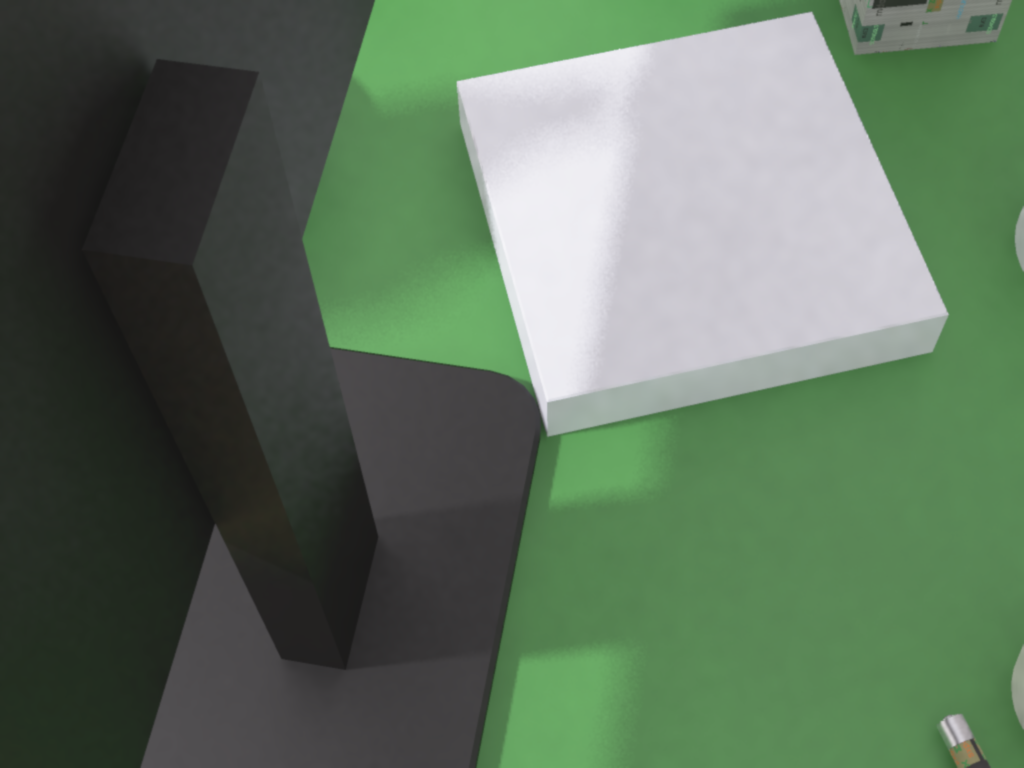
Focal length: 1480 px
Operator: What is the distance between the camera and the box at (692, 223)? Use cm.
Robot: ~62.4cm
Operator: camera to the battery at (961, 742) distance pls
Use cm.
Robot: ~53.4cm
Operator: I need to know which is nearer the camera, the point at (704, 41) or the point at (489, 698).
Robot: the point at (489, 698)
